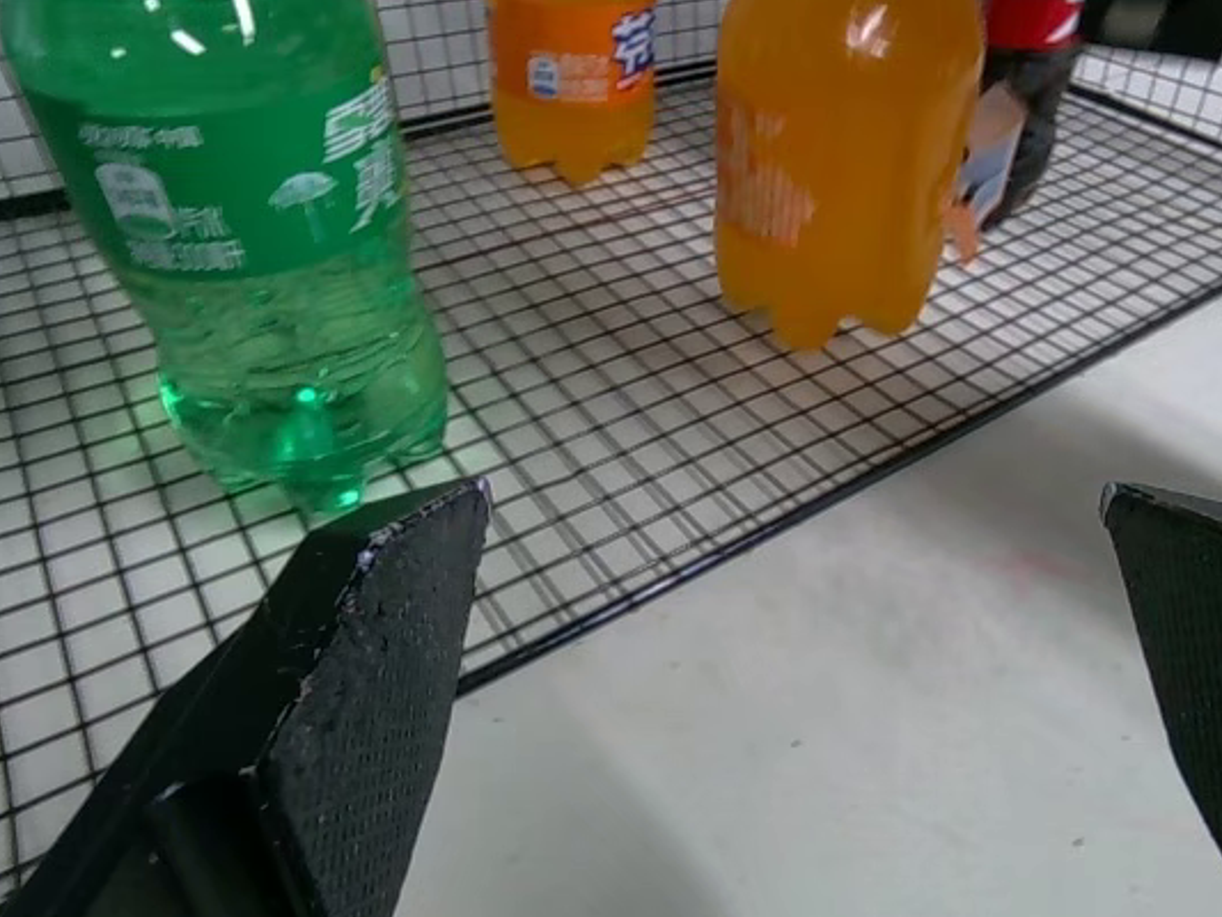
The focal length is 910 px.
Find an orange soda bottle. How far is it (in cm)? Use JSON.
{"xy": [847, 60], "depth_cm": 20.6}
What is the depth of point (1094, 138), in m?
0.404
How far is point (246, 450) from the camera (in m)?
0.197
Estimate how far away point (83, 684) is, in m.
0.172
